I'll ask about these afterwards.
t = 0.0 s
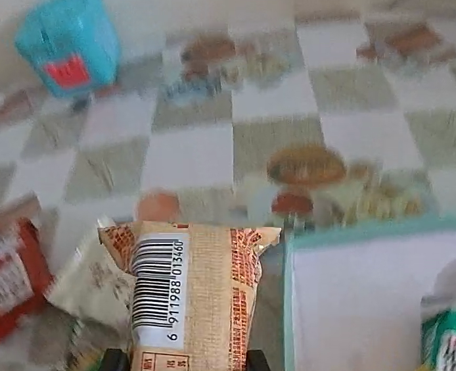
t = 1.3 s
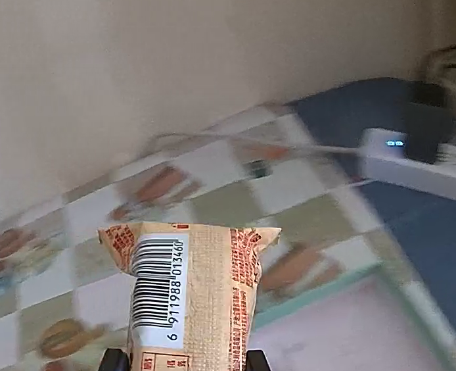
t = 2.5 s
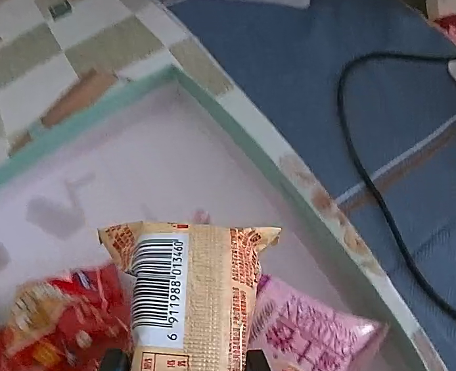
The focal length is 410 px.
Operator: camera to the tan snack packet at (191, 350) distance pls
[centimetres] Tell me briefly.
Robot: 10.2 cm or so.
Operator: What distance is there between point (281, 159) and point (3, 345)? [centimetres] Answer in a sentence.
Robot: It comes to 17.8 cm.
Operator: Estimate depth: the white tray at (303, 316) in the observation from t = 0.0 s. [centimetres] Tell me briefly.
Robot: 20.4 cm or so.
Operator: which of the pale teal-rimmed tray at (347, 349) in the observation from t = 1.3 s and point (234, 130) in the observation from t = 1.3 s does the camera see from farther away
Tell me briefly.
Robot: Point (234, 130) in the observation from t = 1.3 s.
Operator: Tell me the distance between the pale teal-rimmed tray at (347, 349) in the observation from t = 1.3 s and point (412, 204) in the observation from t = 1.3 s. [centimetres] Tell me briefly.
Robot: 16.3 cm
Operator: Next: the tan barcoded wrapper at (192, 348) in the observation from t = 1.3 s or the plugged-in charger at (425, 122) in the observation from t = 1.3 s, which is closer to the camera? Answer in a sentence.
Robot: The tan barcoded wrapper sits closer.
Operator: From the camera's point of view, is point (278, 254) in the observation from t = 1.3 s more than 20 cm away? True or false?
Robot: true
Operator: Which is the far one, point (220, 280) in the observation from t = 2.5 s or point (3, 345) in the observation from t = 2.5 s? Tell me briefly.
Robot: Looks like point (3, 345) in the observation from t = 2.5 s.
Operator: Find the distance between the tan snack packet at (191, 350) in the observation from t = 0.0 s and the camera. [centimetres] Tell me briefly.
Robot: Estimated at 10.1 cm.
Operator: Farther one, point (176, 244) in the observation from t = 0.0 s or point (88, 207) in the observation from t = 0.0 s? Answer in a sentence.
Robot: Point (88, 207) in the observation from t = 0.0 s is the more distant one.
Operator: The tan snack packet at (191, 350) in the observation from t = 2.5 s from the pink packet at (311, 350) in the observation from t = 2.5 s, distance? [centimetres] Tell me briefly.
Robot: Roughly 6.7 cm in a straight line.
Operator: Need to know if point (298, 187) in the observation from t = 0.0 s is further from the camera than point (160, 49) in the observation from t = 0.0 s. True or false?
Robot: false
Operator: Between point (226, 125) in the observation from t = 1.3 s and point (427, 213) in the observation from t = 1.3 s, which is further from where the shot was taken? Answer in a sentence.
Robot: I'd go with point (226, 125) in the observation from t = 1.3 s.
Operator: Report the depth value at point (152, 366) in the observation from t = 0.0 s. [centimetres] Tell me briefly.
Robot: 9.7 cm.
